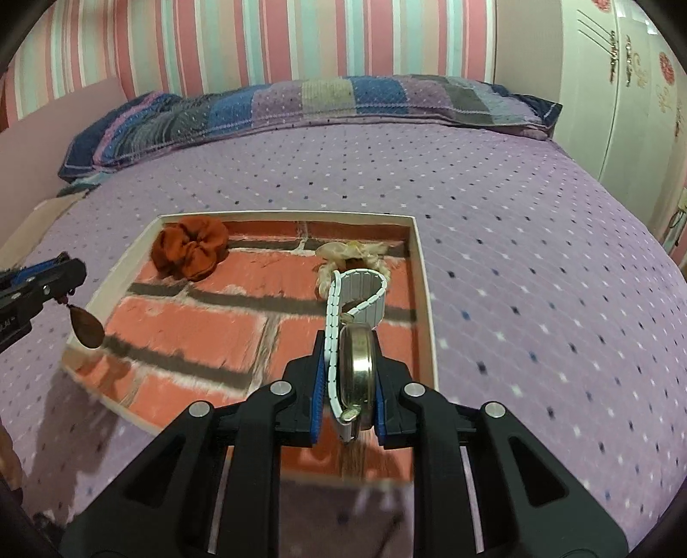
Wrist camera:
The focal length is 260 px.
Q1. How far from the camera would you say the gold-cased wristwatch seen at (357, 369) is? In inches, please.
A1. Approx. 3.2 inches.

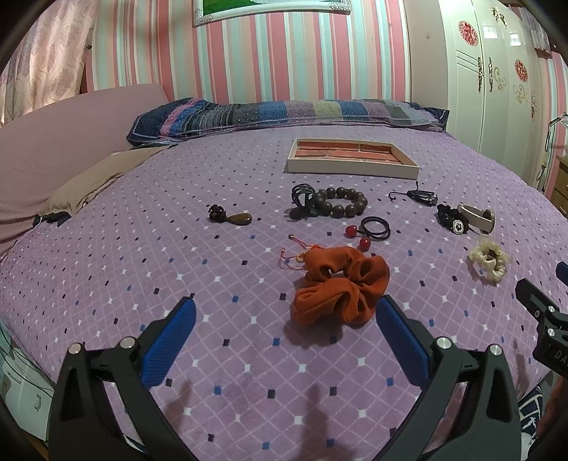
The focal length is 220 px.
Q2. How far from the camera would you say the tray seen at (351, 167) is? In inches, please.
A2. Approx. 18.9 inches.

